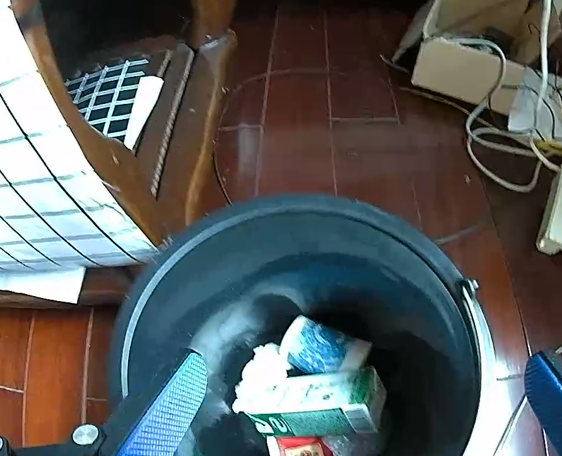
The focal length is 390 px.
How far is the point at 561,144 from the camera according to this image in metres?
0.51

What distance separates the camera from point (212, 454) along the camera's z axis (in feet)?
0.97

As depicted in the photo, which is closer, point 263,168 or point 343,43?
point 263,168

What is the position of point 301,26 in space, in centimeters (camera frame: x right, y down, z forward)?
(2.8, -45.5, 79.6)

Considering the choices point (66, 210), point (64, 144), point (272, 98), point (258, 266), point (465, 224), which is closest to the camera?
point (64, 144)

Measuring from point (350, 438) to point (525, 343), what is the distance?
0.897 ft

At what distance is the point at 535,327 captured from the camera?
419mm

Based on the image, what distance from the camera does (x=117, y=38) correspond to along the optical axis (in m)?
0.69

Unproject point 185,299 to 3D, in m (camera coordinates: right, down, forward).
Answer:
(-0.074, 0.053, 0.289)

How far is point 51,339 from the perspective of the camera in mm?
481

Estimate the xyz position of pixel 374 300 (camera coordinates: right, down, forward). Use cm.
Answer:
(8.0, 6.3, 32.5)

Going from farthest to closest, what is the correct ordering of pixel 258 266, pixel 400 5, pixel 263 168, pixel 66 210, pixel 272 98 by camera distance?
pixel 400 5
pixel 272 98
pixel 263 168
pixel 258 266
pixel 66 210

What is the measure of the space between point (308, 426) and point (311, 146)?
0.42 meters

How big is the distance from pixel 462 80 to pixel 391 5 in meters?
0.40

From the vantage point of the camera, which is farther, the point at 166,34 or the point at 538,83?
the point at 166,34

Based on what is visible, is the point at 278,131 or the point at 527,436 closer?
the point at 527,436

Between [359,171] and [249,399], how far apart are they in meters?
0.36

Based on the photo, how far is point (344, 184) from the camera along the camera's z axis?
56.3cm

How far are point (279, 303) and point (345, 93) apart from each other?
0.44m

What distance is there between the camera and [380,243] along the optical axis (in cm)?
26.2

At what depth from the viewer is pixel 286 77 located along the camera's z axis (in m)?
0.70

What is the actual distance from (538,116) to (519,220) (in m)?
0.22

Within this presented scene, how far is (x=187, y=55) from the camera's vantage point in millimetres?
633
